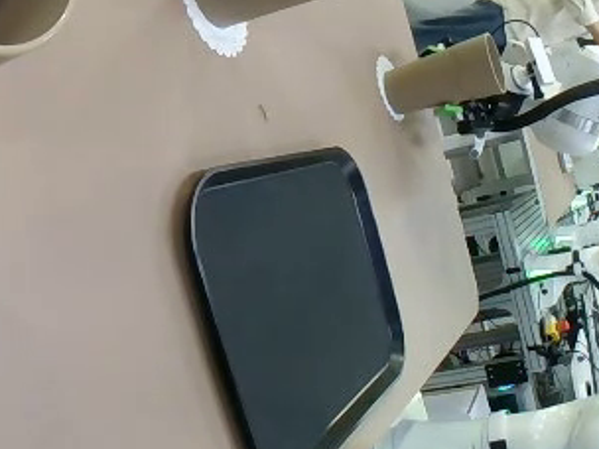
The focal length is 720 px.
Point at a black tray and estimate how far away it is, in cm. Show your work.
Position in the image: (292, 276)
Opposite edges: (259, 161), (340, 441)
Size in the image = √((340 - 259)² + (441 - 161)²) = 291 px
Actual size ≈ 26.2 cm
Distance = focal length · actual size / size in the image = 720 · 26.2 / 291 = 64.8 cm
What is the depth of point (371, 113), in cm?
90.0
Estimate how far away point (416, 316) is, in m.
0.911
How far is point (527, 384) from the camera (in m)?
2.749
